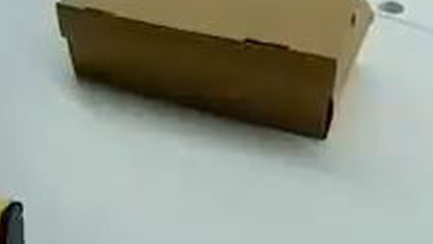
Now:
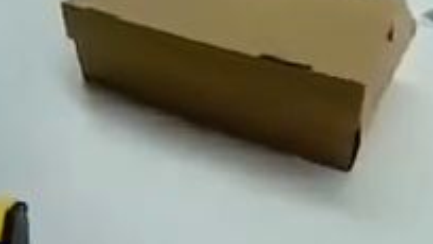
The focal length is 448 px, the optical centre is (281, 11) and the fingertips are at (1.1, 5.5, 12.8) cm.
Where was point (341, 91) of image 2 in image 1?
[316, 68]
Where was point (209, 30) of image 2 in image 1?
[194, 21]
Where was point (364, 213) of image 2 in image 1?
[340, 181]
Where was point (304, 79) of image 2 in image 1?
[283, 59]
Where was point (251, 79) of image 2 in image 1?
[233, 63]
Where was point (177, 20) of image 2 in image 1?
[164, 14]
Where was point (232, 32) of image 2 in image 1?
[215, 22]
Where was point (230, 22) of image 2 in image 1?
[211, 14]
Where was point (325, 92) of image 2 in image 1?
[302, 70]
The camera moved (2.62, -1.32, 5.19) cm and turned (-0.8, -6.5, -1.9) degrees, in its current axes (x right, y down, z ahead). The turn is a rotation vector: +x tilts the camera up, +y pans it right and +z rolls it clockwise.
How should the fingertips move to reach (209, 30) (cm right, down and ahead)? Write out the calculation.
In image 1: (194, 21)
Lens distortion: small
With the camera's turn undone = (194, 21) rotated by (0.8, 6.5, 1.9) degrees = (246, 13)
Parallax in x = 246 - 209 = 37 px
Pixels from centre = 246 - 281 = -35 px
Depth = (focal length * move right - pixels from centre * move ahead) / parallax = (448 * 2.62 - (-35) * 5.19) / 37 = (1173.76 - (-181.65)) / 37 = 1355.41 / 37 = 36.6 cm
Right of the camera = (x - centre x) * depth / focal length = (209 - 281) * 36.6 / 448 = -5.9 cm
Down from the camera = (y - centre y) * depth / focal length = (30 - 11) * 36.6 / 448 = 1.6 cm
From the fingertips = (right, down, depth) - fingertips = (-5.9, 1.6, 36.6) - (1.1, 5.5, 12.8) = (-7.0, -3.9, 23.8) cm
Would closing now pinch that exact spot? no
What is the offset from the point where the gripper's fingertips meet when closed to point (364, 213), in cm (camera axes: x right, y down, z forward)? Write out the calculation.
In image 1: (340, 181)
Lens distortion: too large to triangulate
Depth by eye ≈ 30.2 cm
Right of the camera ≈ 6.1 cm
Down from the camera ≈ 14.9 cm
From the fingertips = (right, down, depth) - fingertips = (6.1, 14.9, 30.2) - (1.1, 5.5, 12.8) = (5.0, 9.4, 17.4) cm
Would closing now pinch that exact spot? no
